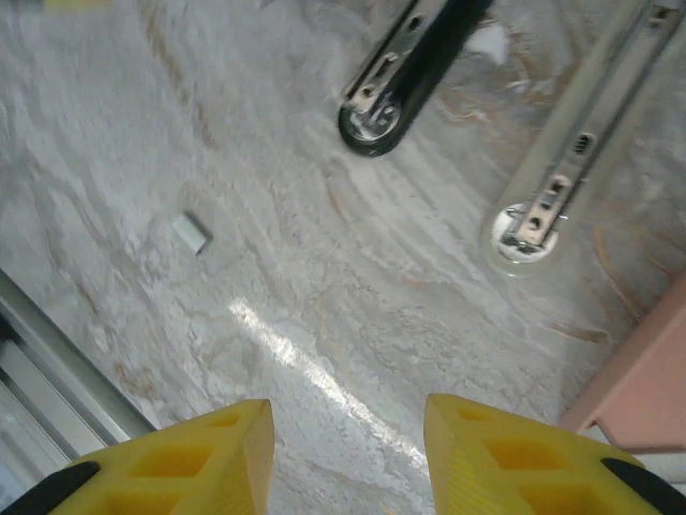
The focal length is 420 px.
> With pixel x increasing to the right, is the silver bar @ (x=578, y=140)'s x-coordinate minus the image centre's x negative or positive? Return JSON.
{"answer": "positive"}
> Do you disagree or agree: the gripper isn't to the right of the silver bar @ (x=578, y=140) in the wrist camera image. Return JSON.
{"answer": "agree"}
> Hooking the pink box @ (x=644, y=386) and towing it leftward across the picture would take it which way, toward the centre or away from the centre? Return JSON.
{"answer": "toward the centre"}
